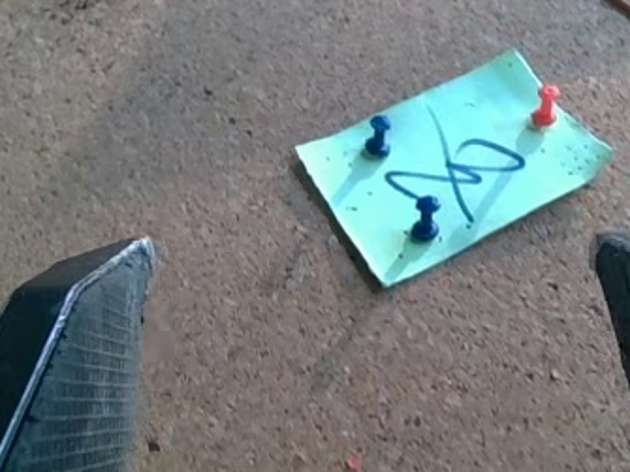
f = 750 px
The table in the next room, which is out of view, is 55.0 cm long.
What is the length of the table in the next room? The table in the next room is 55.0 cm long.
Depth-wise, which is further back, pixel x=559, y=463 or the green note seen at x=454, y=164? Answer in JSON. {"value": "green note seen at x=454, y=164"}
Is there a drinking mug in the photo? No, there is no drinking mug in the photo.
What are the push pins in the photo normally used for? Fastening paper to a board
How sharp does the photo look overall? The photo looks a little soft and grainy, without crisp fine detail.
